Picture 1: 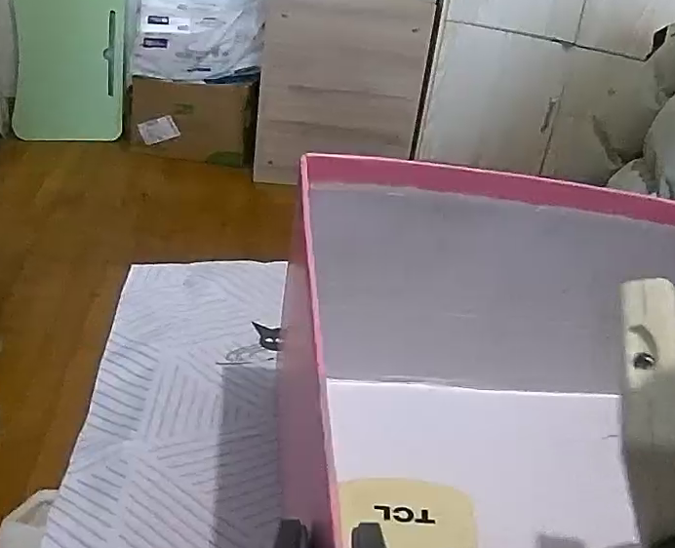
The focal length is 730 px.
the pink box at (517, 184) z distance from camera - 27.7 centimetres
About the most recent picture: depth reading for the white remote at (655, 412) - 15.2 centimetres
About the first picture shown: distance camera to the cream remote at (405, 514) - 24.5 centimetres
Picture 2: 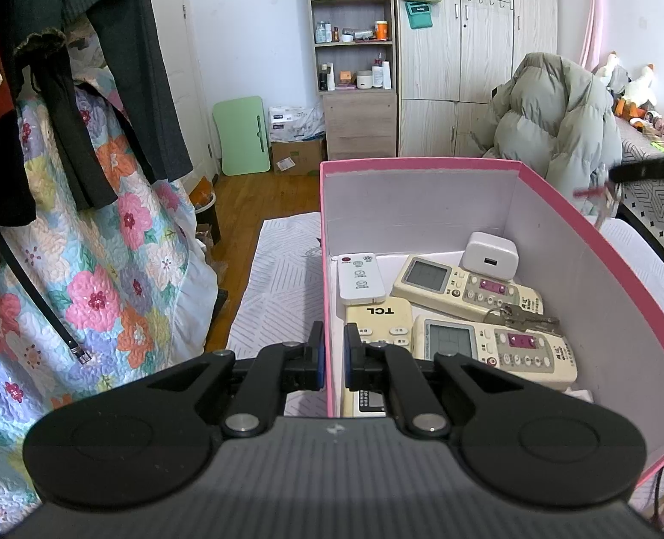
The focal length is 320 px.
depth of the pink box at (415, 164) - 26.5 centimetres
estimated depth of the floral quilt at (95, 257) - 55.6 centimetres
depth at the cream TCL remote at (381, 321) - 24.5 centimetres
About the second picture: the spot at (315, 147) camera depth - 199.0 centimetres
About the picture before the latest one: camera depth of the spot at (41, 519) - 99.9 centimetres
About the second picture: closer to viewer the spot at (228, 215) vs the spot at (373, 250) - the spot at (373, 250)
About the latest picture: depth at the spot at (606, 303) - 16.5 centimetres
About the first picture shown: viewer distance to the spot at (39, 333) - 142.4 centimetres
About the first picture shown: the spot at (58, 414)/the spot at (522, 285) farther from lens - the spot at (58, 414)
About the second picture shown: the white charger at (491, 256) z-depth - 26.8 centimetres
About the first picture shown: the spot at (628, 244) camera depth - 29.3 centimetres
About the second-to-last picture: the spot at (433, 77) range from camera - 194.3 centimetres
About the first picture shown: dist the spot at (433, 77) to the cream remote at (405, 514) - 182.5 centimetres
